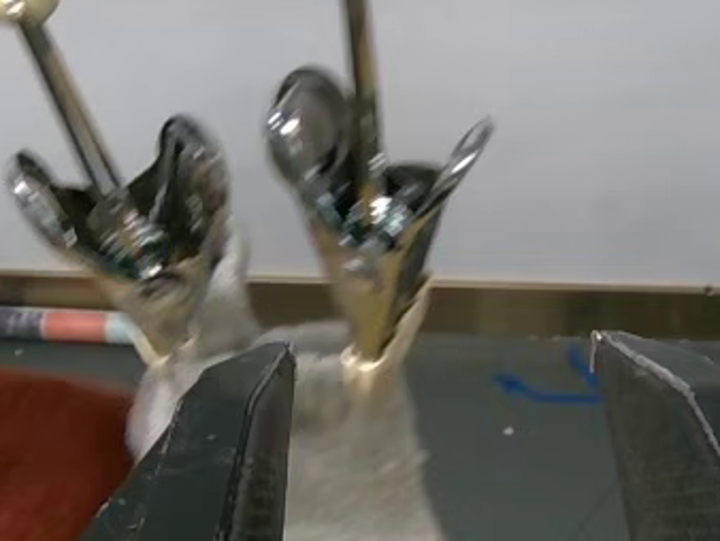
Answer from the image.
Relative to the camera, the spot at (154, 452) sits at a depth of 7.8 cm.
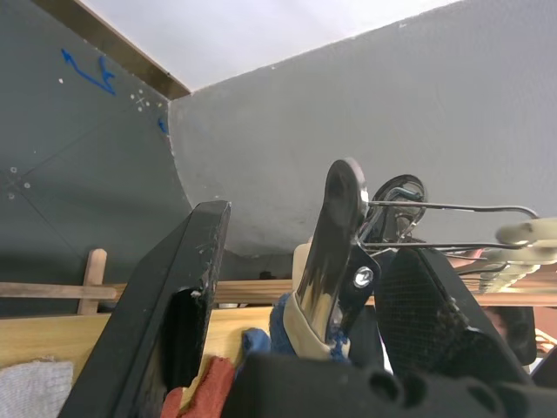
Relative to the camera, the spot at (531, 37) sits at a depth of 70.3 cm.
